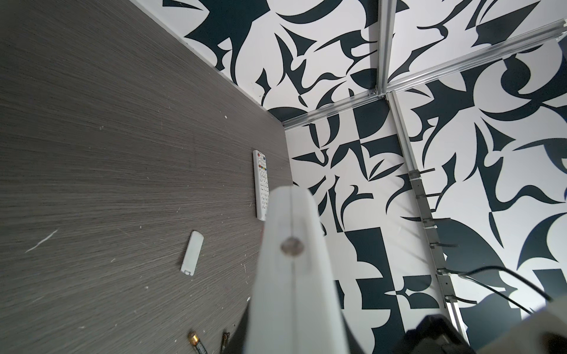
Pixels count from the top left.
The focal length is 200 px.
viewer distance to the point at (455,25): 54.8 centimeters
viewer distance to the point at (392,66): 67.2 centimeters
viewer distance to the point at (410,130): 74.5 centimeters
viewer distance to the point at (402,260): 70.6 centimeters
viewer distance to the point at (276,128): 78.6 centimeters
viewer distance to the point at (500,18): 55.4 centimeters
